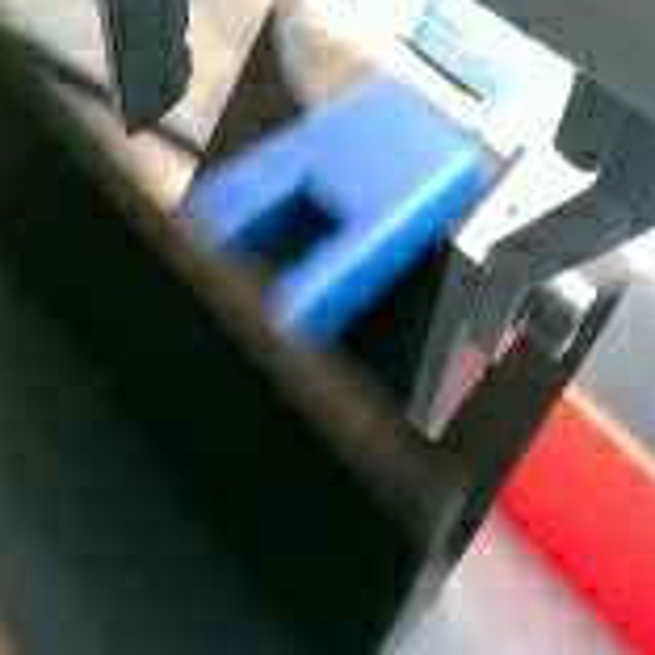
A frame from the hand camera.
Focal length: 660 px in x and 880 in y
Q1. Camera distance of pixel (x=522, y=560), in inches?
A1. Around 10.5in

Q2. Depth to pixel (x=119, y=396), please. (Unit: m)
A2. Around 0.128m

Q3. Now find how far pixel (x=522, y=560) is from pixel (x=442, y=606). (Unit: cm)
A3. Around 10.3cm

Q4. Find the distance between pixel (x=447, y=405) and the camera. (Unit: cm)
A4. Around 13.2cm

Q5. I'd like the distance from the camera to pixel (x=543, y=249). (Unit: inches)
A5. Around 4.0in

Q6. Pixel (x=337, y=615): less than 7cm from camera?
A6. No

